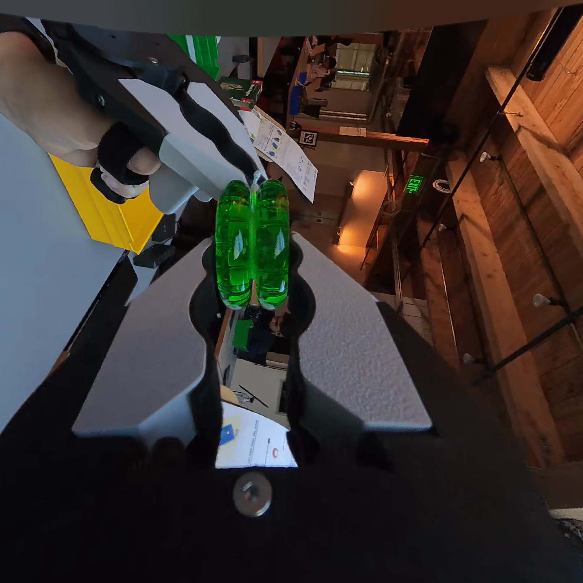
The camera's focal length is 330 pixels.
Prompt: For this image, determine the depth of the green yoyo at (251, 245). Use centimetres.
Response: about 12 cm

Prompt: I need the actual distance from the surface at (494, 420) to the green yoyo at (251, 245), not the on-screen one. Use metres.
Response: about 0.08 m

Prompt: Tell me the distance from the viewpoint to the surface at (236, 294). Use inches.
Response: about 5 in

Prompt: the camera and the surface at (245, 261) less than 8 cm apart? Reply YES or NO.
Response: NO

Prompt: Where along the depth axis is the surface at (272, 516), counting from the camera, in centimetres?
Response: about 5 cm

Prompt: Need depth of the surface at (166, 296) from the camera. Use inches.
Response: about 4 in

